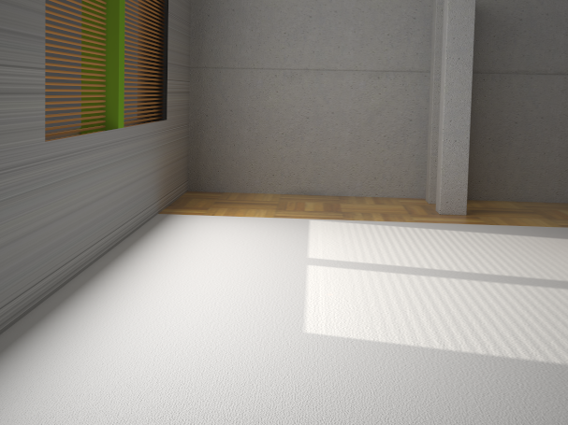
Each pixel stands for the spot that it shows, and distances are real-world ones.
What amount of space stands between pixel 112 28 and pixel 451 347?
2.64 metres

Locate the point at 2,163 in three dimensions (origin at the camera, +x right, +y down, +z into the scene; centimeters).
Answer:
(-100, -17, 289)

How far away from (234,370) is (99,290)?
119 centimetres

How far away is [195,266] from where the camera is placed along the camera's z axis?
13.7 ft

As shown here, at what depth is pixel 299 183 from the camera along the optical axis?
7.23 meters

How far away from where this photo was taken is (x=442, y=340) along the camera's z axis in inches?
121

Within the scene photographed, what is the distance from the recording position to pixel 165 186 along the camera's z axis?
6148 millimetres

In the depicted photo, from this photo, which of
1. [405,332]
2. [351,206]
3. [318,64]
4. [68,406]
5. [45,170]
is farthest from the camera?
[318,64]

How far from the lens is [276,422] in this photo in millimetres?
2271

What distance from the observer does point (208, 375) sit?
8.57 feet

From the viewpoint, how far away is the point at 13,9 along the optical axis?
2919 mm

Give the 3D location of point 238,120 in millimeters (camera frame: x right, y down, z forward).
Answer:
(-400, -808, 7166)

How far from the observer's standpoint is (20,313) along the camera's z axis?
3148 mm

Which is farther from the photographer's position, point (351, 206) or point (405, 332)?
point (351, 206)

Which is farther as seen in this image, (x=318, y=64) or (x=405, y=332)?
(x=318, y=64)

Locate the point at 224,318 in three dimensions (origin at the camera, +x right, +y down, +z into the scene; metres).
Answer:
(-0.24, 0.41, 3.27)

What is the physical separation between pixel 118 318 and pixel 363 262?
5.35ft

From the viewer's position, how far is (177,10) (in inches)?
251

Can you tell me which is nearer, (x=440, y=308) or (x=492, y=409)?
(x=492, y=409)

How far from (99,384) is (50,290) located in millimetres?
1106

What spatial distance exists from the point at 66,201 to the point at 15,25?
3.19ft

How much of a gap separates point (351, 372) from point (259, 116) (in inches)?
184

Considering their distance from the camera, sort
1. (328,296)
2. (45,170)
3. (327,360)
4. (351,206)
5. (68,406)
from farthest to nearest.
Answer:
1. (351,206)
2. (328,296)
3. (45,170)
4. (327,360)
5. (68,406)
